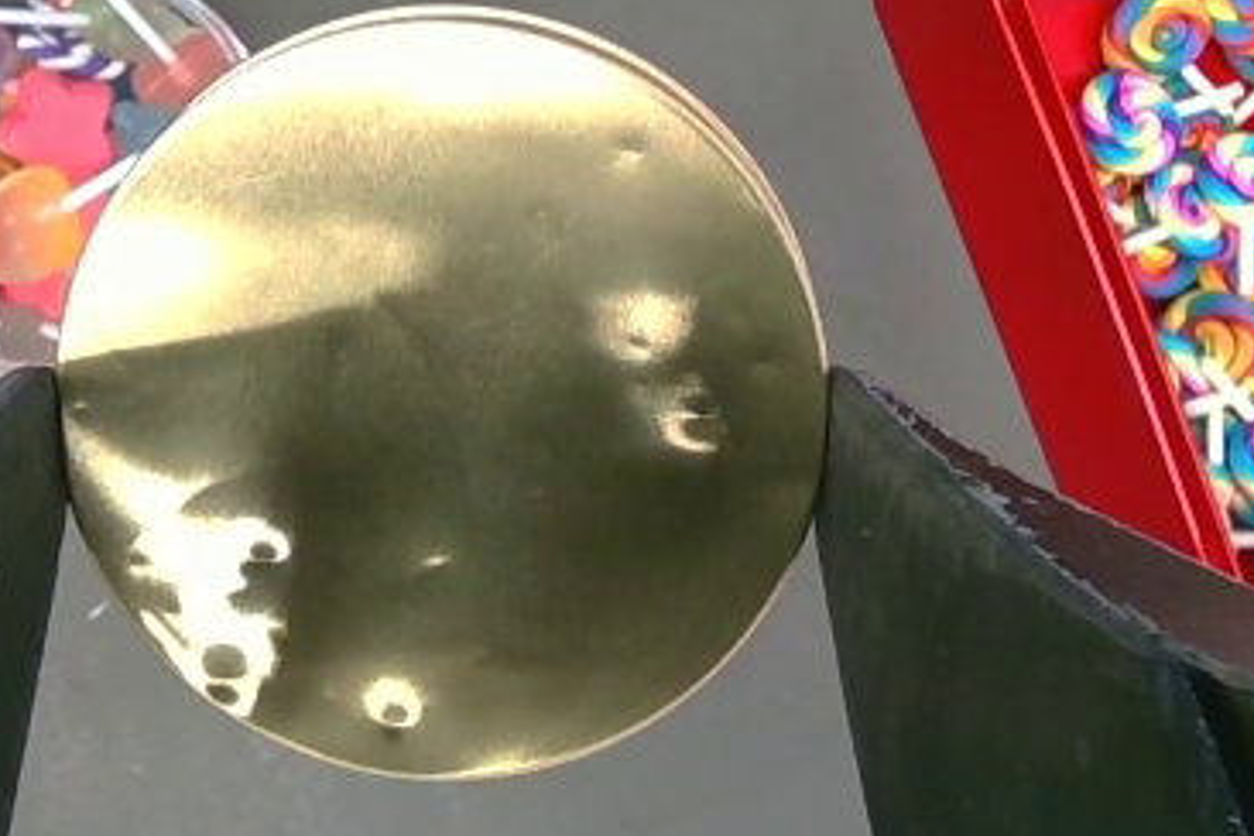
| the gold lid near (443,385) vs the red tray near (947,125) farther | The red tray |
